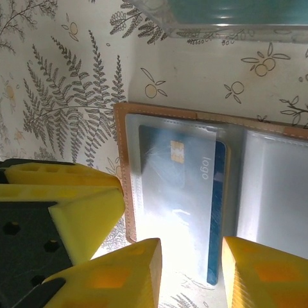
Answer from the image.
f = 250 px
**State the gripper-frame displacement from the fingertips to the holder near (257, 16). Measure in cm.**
right 2.5 / up 7.9 / forward 3.7

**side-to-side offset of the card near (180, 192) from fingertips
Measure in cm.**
left 0.5

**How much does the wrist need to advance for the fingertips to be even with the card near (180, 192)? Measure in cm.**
4.4

